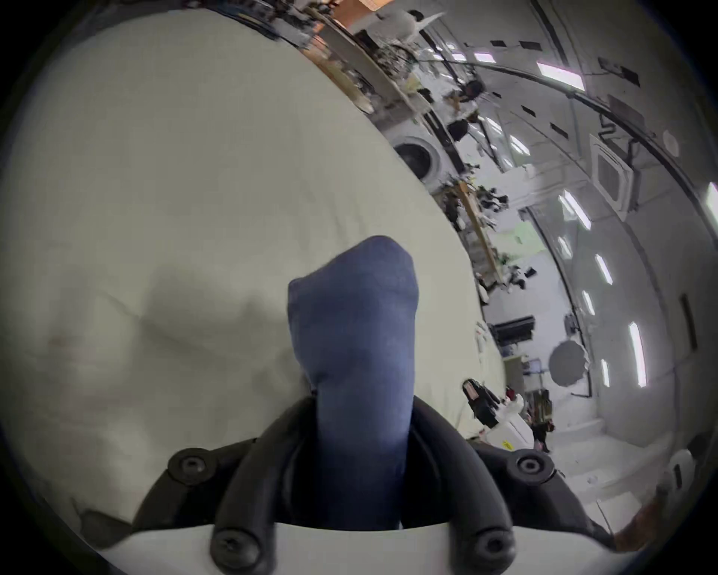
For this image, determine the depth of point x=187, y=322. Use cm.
around 13.6 cm
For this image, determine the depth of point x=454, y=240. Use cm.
around 118.3 cm
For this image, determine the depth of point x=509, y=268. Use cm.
around 382.6 cm
